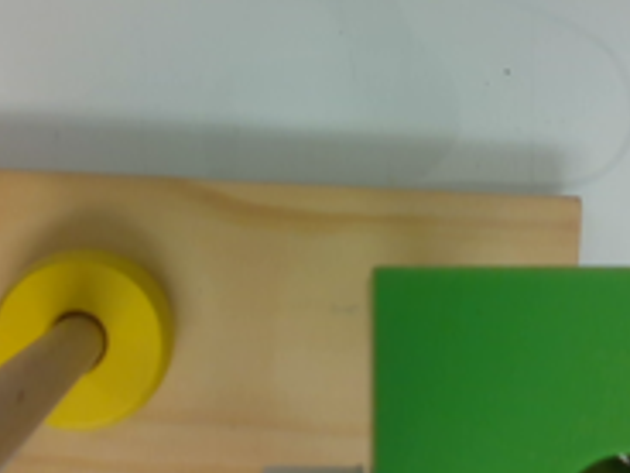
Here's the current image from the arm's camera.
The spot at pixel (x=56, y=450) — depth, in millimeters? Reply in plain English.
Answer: The spot at pixel (x=56, y=450) is at a depth of 295 millimeters.
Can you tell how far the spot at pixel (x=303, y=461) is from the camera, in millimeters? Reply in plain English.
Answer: The spot at pixel (x=303, y=461) has a depth from the camera of 298 millimeters.
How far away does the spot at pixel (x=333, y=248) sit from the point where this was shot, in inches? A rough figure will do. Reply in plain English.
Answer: In camera coordinates, the spot at pixel (x=333, y=248) has a depth of 12 inches.
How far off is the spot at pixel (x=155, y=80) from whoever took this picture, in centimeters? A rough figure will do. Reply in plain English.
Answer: Relative to the camera, the spot at pixel (x=155, y=80) sits at a depth of 31 centimeters.
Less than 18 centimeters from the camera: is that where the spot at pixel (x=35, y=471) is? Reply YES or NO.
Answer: NO
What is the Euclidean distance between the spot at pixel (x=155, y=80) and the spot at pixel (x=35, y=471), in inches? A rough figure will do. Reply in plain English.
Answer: The spot at pixel (x=155, y=80) and the spot at pixel (x=35, y=471) are 5 inches apart.
